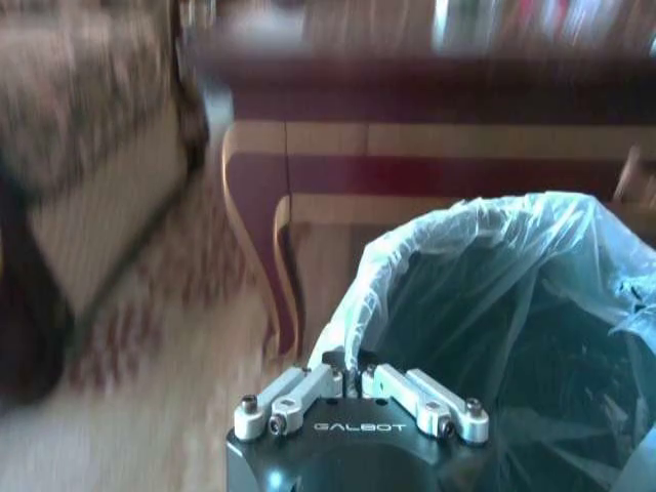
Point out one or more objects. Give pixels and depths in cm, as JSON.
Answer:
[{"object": "trash bin", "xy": [513, 337], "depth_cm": 26.8}]

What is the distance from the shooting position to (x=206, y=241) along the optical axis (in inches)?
44.87

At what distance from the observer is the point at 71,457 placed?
68.2 centimetres

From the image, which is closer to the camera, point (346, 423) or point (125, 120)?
point (346, 423)

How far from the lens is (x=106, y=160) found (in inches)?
32.03

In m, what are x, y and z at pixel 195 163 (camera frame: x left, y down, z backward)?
(0.530, -0.249, -1.305)

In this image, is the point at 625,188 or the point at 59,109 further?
the point at 59,109

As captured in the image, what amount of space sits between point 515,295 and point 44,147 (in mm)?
845

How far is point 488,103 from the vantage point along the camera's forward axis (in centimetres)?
45.2

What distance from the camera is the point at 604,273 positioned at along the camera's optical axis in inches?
9.22

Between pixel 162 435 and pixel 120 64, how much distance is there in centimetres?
68.1

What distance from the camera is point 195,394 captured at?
2.536 ft

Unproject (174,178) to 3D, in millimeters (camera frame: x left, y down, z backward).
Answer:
(552, -184, -1180)

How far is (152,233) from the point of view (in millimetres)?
1081

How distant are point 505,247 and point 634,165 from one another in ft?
1.346

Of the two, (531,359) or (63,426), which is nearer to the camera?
(531,359)

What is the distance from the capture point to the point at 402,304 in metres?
0.245

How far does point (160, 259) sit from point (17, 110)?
50.4cm
